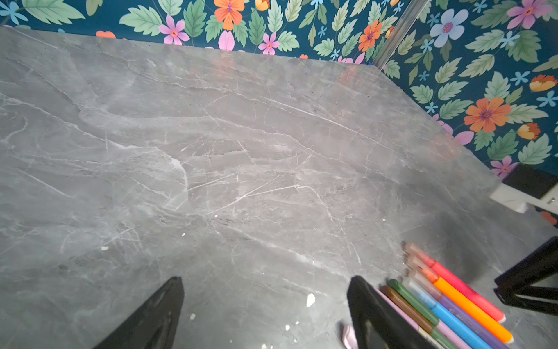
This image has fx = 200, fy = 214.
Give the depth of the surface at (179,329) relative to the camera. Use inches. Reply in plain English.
The camera sees the surface at (179,329) at a depth of 6.7 in.
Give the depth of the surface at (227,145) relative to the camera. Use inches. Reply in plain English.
The camera sees the surface at (227,145) at a depth of 12.0 in.
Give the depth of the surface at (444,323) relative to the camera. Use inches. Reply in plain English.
The camera sees the surface at (444,323) at a depth of 9.2 in.
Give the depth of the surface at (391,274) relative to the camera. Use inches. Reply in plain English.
The camera sees the surface at (391,274) at a depth of 10.2 in.
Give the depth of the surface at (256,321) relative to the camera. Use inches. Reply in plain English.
The camera sees the surface at (256,321) at a depth of 7.4 in.
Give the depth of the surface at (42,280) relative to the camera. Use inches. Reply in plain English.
The camera sees the surface at (42,280) at a depth of 6.4 in.
